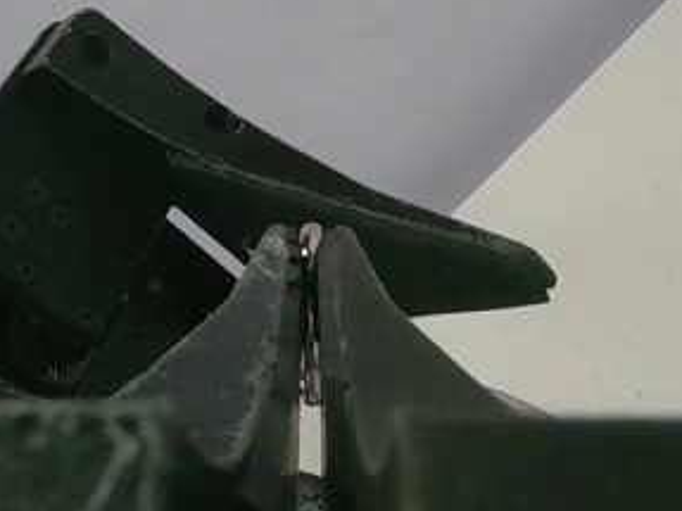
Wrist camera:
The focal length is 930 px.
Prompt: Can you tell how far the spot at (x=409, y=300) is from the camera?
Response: about 0.213 m

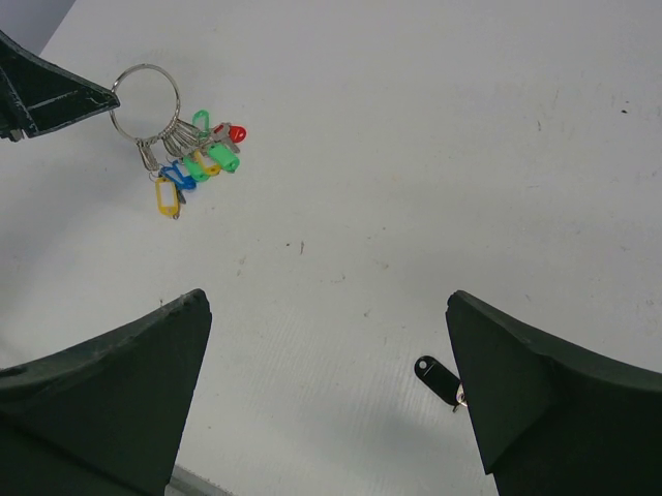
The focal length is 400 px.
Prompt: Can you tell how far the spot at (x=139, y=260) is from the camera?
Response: about 0.467 m

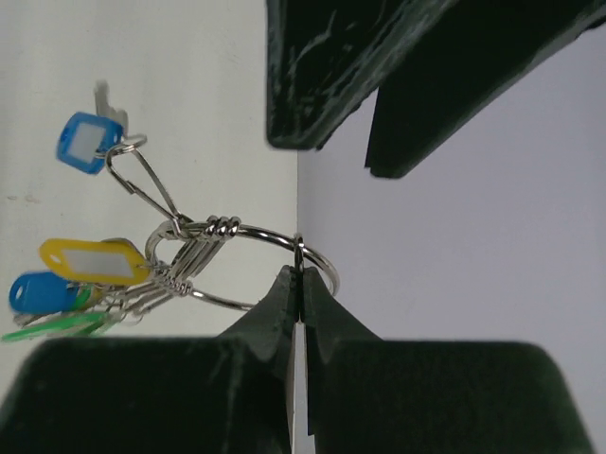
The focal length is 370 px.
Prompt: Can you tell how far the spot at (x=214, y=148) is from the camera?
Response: about 0.526 m

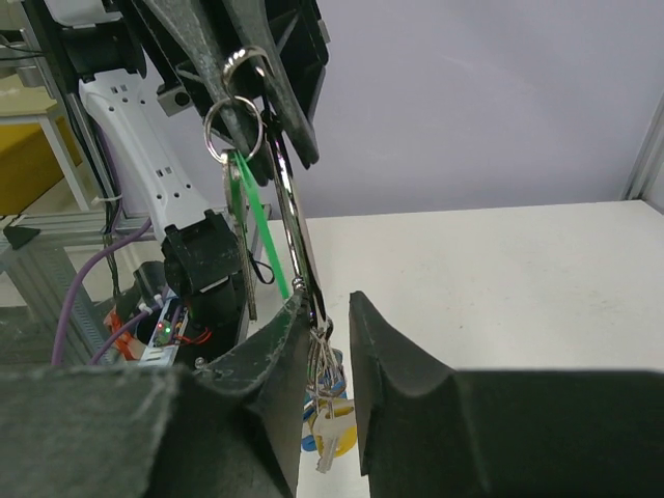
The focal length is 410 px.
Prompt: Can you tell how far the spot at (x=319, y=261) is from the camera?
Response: about 0.633 m

